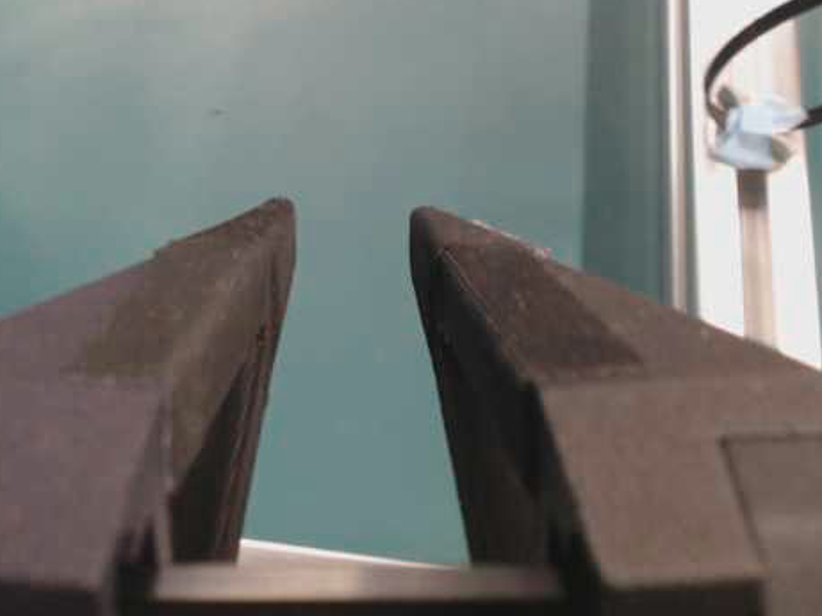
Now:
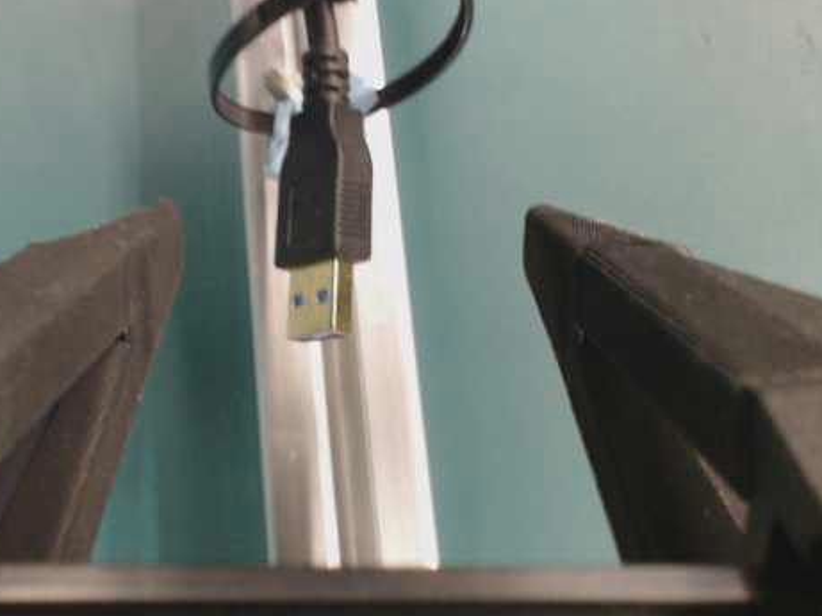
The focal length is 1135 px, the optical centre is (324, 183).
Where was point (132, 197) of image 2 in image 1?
[575, 177]
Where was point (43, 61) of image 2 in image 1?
[516, 72]
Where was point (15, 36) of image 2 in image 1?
[497, 52]
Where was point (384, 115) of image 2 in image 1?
[802, 135]
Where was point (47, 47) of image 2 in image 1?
[519, 63]
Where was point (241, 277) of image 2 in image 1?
[654, 249]
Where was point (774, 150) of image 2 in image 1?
out of view
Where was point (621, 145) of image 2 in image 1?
out of view
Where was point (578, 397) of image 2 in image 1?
on the gripper
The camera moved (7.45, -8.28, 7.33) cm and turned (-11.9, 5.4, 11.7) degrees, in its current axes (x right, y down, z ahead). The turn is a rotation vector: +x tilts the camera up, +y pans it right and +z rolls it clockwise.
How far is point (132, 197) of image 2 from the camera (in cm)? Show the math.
Match in image 1: (575, 177)
Lens distortion: small
Without the rotation = (575, 177) rotated by (11.9, -5.4, -11.7) degrees = (440, -100)
Shift in x = 440 - 132 = 308 px
Pixels from centre = 440 - 324 = 116 px
Depth = (focal length * move right - pixels from centre * move ahead) / shift = (1135 * 7.45 - 116 * 7.33) / 308 = (8455.75 - 850.28) / 308 = 7605.47 / 308 = 24.7 cm
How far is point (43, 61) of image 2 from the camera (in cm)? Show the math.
Match in image 1: (516, 72)
Lens distortion: small
Without the rotation = (516, 72) rotated by (11.9, -5.4, -11.7) degrees = (362, -198)
Shift in x = 362 - 43 = 319 px
Pixels from centre = 362 - 324 = 38 px
Depth = (focal length * move right - pixels from centre * move ahead) / shift = (1135 * 7.45 - 38 * 7.33) / 319 = (8455.75 - 278.54) / 319 = 8177.21 / 319 = 25.6 cm
